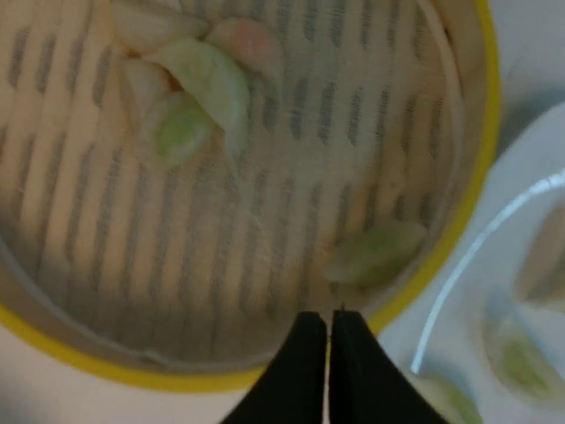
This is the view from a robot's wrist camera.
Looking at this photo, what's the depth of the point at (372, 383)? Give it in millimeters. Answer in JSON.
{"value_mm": 83}
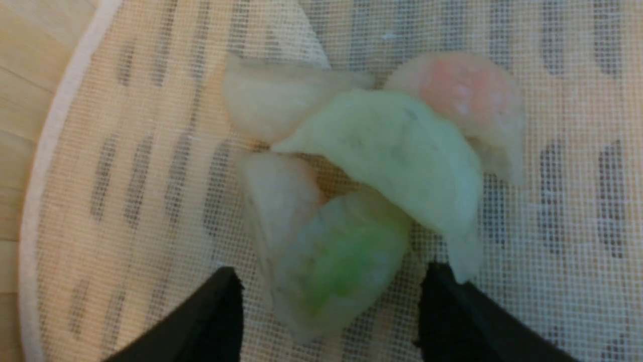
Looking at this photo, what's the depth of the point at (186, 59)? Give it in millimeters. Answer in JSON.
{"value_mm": 152}
